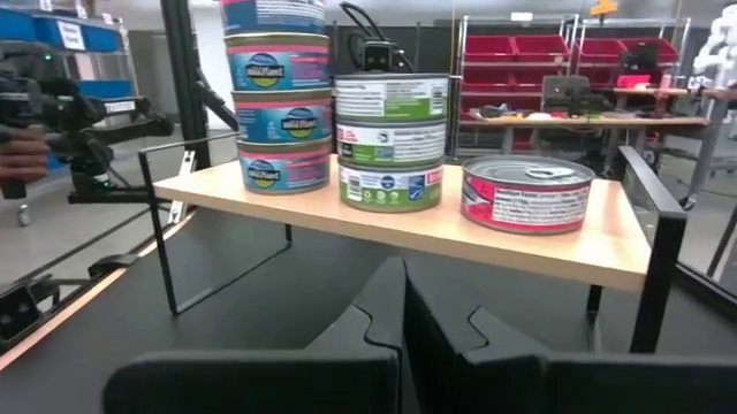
Checking: how far is the surface at (306, 223) from my camera right now? 0.28m
How much further from the camera does the surface at (448, 17) appear to be than the surface at (683, 156)? 0.68m
How far is the surface at (448, 17) located from the surface at (651, 28)? 2.00m
Let me know the depth of the surface at (651, 28). 3.66m
Distance from camera to the surface at (327, 59): does it exceed 0.5m? No
Quick one: depth of the surface at (525, 29)? 3.78m
Depth to the surface at (309, 303), please. 0.42m
